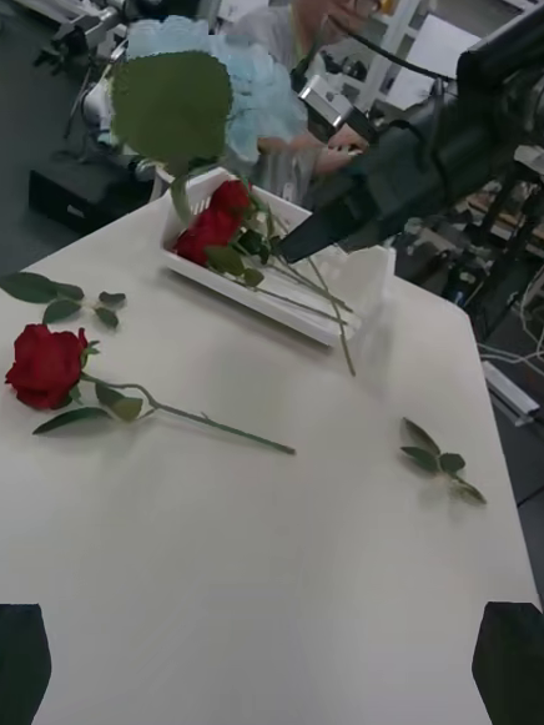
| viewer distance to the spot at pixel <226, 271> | 0.781 metres |
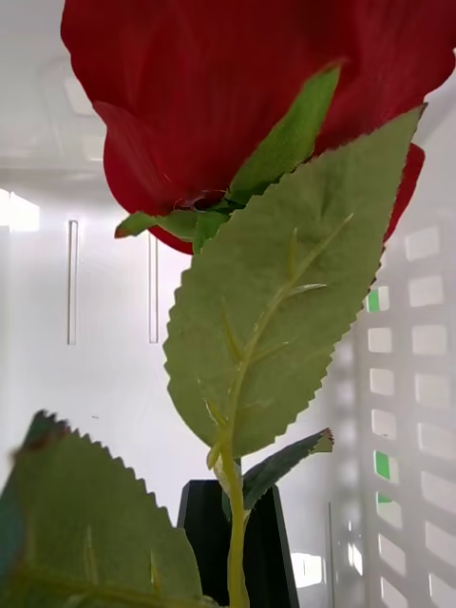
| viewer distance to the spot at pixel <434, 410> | 0.186 metres |
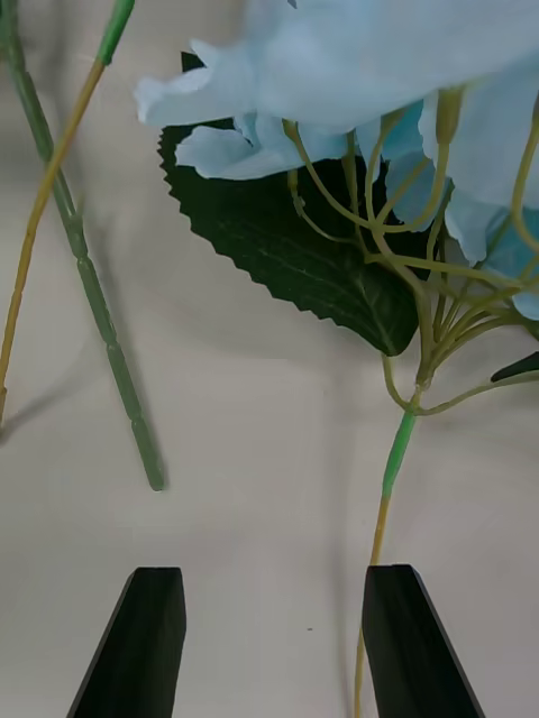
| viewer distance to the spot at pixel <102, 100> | 0.156 metres |
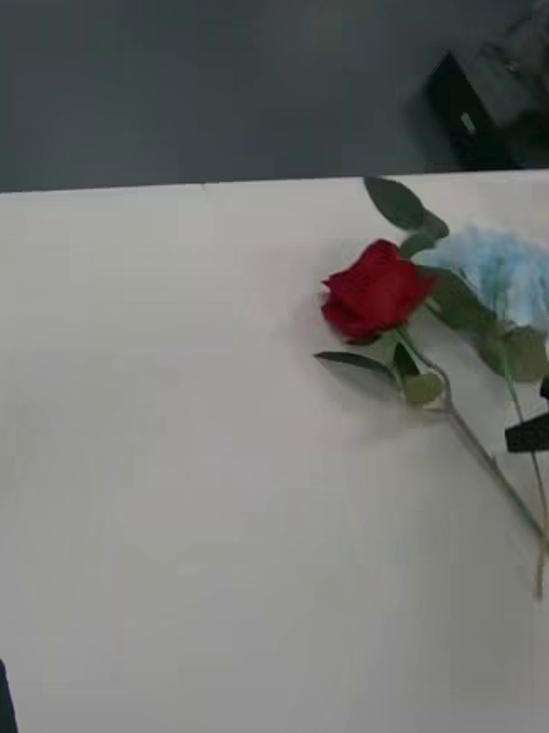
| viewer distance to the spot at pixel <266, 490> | 0.441 metres |
